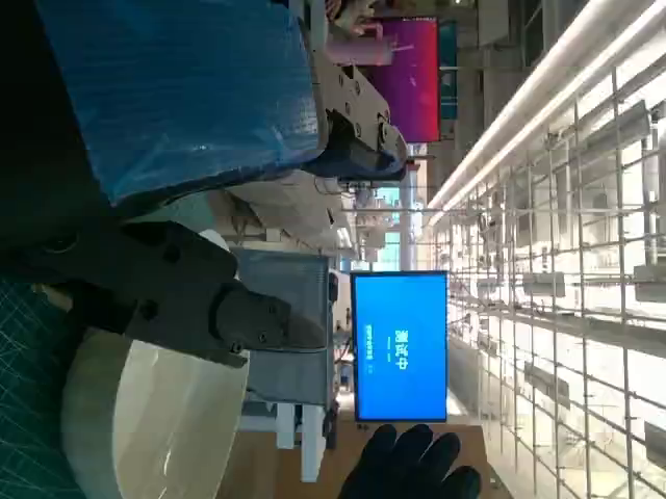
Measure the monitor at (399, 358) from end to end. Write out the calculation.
Real size ≈ 62.1 cm
Opposite edges: (399, 272), (399, 420)
Apparent size = 420 − 272 = 148 px
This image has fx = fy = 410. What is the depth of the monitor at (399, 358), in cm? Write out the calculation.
Depth = focal length × real size / apparent size = 410 × 62.1 / 148 = 172.0 cm
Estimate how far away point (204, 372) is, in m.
0.444
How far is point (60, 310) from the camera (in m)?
0.266
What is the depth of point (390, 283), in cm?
162.6
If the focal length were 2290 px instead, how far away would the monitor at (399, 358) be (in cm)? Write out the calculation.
Depth = focal length × real size / apparent size = 2290 × 62.1 / 148 = 960.9 cm
